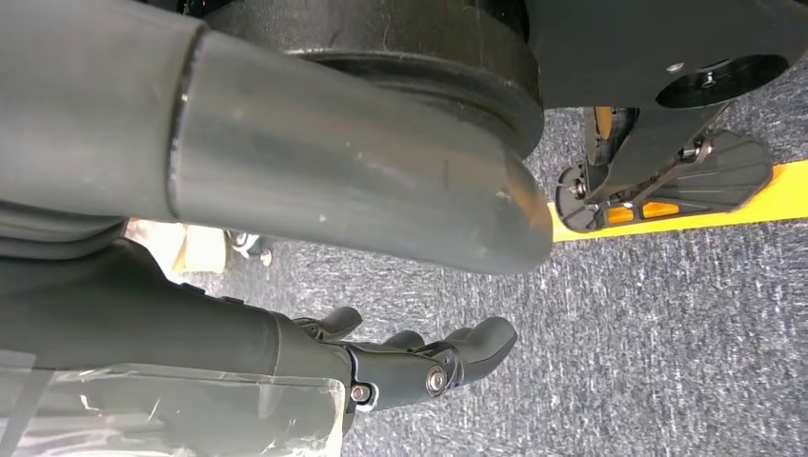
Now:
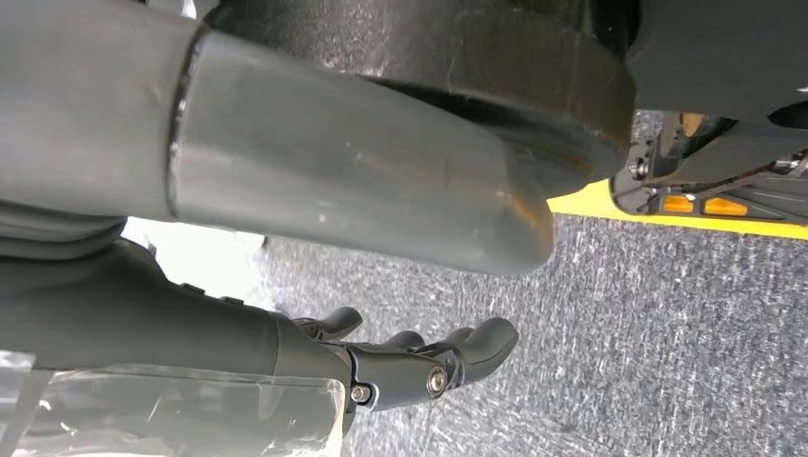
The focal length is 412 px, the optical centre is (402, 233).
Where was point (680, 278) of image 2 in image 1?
[641, 282]
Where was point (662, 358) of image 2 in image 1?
[645, 363]
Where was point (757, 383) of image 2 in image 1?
[734, 366]
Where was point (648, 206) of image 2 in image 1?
[595, 221]
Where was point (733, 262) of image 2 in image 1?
[681, 257]
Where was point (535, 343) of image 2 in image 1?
[524, 377]
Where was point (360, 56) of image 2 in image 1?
[313, 37]
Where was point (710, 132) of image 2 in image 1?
[622, 131]
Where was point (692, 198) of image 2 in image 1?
[630, 206]
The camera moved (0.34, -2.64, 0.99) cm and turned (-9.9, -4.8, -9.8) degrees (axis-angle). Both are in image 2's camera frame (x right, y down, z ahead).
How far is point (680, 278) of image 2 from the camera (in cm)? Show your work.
Match in image 1: (641, 282)
Lens distortion: small
Corrected for the turn = (641, 282) rotated by (9.9, 4.8, 9.8) degrees = (679, 256)
Parallax in y = 256 − 278 = -22 px
Pixels from centre = 256 − 233 = 23 px
Depth = (focal length × move down − pixels from centre × move ahead) / parallax = (412 × (-2.64) − 23 × 0.99) / (-22) = (-1087.68 − 22.77) / (-22) = -1110.45 / (-22) = 50.5 cm
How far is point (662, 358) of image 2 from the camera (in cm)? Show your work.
Match in image 1: (645, 363)
Lens distortion: small
Corrected for the turn = (645, 363) rotated by (9.9, 4.8, 9.8) degrees = (660, 335)
Parallax in y = 335 − 358 = -23 px
Pixels from centre = 335 − 233 = 102 px
Depth = (focal length × move down − pixels from centre × move ahead) / parallax = (412 × (-2.64) − 102 × 0.99) / (-23) = (-1087.68 − 100.98) / (-23) = -1188.66 / (-23) = 51.7 cm
